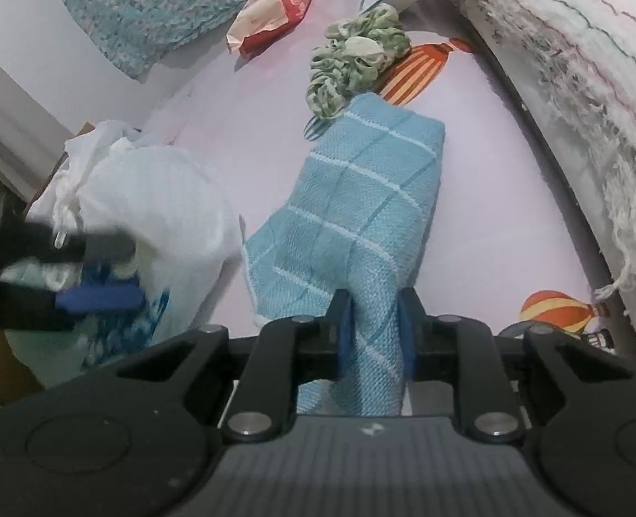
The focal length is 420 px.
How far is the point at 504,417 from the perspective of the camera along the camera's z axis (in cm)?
5.9

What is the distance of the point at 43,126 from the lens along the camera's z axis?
1.501 m

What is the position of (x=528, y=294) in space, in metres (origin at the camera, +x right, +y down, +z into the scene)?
(0.084, 0.016, 0.155)

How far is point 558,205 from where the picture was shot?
0.163 metres

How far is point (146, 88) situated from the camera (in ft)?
6.666

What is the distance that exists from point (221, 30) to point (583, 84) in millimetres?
2024

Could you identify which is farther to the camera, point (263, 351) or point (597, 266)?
point (597, 266)

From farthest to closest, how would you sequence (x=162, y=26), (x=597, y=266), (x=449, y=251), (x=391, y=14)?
(x=162, y=26), (x=391, y=14), (x=449, y=251), (x=597, y=266)

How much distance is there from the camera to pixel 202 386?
0.078 meters

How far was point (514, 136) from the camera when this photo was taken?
0.196 metres

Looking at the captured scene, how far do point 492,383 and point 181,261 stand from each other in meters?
0.244

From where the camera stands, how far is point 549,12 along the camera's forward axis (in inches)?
6.17

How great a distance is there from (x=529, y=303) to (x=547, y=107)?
87 millimetres

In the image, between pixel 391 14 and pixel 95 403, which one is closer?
pixel 95 403

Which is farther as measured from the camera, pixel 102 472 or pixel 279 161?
pixel 279 161

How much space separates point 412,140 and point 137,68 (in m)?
2.201

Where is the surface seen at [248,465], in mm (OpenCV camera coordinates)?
(-10, 29, 53)

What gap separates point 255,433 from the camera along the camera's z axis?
6.0 cm

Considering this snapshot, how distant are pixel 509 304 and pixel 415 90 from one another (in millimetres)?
169

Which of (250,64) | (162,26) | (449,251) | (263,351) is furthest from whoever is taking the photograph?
(162,26)

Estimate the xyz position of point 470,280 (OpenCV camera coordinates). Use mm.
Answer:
(67, 11, 178)

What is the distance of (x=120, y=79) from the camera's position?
6.299 ft

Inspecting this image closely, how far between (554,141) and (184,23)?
6.742 feet
